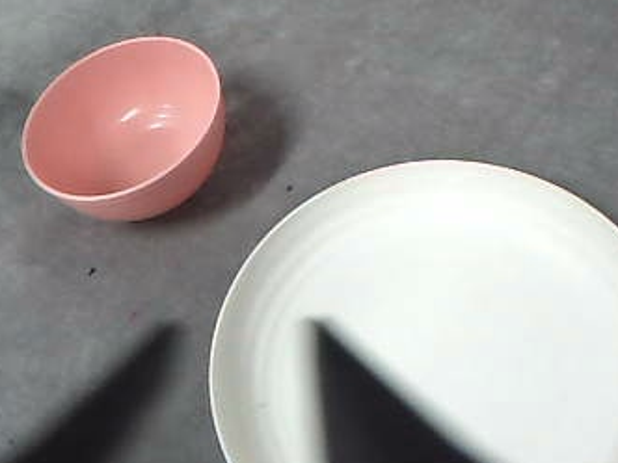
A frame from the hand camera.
I'd like the distance from the camera to the bowl at <125, 129>.
A) 31.6 cm B) 53.0 cm
B) 53.0 cm
Looking at the bowl at <125, 129>, how wide is it?
A) 12.0 cm B) 5.1 cm C) 7.8 cm
A) 12.0 cm
